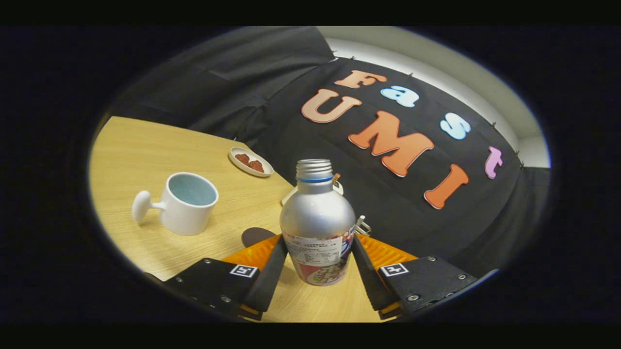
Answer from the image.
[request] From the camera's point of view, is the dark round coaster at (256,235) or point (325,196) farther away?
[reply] The dark round coaster at (256,235) lies farther out.
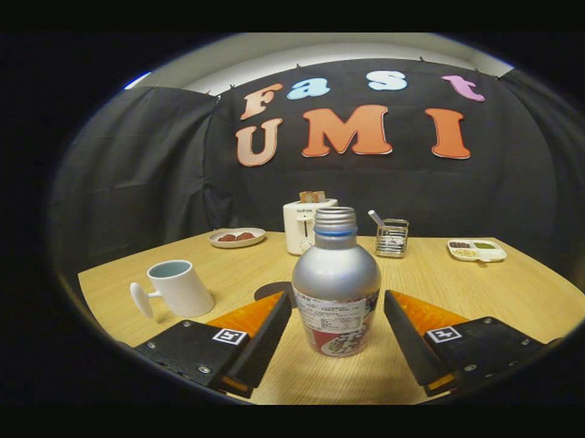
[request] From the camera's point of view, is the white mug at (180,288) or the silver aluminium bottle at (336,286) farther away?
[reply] The white mug lies farther out.
